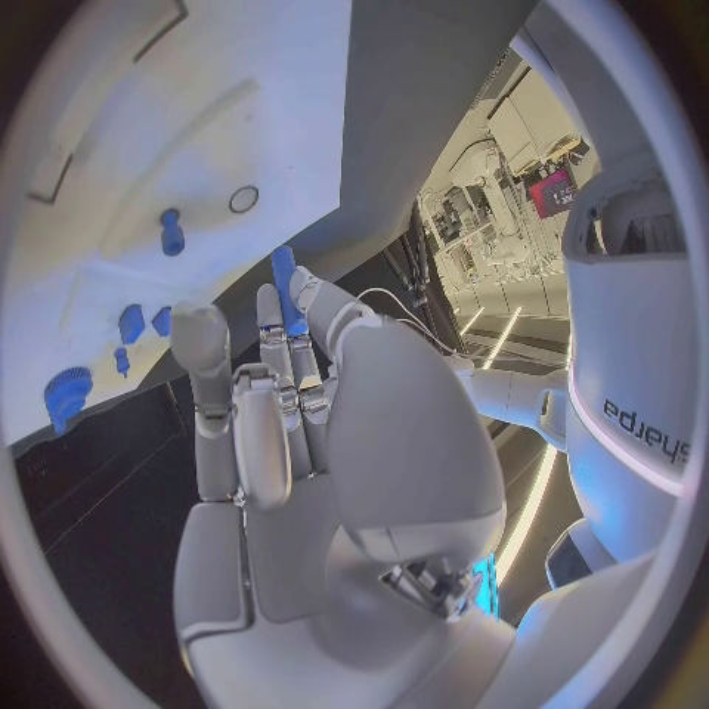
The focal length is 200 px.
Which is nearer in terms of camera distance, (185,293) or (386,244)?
(185,293)

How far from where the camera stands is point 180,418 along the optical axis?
0.662m

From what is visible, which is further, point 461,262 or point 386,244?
point 461,262

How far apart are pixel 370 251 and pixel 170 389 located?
2.993ft

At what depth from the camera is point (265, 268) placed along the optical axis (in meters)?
0.232

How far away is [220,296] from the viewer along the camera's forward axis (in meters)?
0.210

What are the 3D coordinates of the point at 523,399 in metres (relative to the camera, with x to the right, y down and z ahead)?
(0.357, 0.074, 0.306)

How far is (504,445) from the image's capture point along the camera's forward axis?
263.9 cm

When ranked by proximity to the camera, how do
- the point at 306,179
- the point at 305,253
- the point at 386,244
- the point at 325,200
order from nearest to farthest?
the point at 306,179 < the point at 325,200 < the point at 305,253 < the point at 386,244

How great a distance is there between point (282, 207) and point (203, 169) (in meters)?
0.086

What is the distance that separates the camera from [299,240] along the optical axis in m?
0.226

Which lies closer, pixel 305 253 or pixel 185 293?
pixel 185 293

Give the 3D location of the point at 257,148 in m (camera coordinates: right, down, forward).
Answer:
(-0.051, -0.094, 0.084)

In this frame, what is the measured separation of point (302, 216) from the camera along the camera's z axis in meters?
0.182

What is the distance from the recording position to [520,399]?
12.25 inches

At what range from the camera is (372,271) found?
631 millimetres

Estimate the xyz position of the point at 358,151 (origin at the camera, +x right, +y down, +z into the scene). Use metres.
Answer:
(0.010, -0.140, 0.138)

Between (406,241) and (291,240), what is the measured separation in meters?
0.578

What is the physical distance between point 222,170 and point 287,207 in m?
0.079

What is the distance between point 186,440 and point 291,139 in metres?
0.942

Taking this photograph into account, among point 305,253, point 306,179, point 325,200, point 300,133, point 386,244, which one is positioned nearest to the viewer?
point 300,133

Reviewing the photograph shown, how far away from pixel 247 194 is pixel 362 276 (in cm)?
53.9

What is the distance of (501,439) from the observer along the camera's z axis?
2777 mm
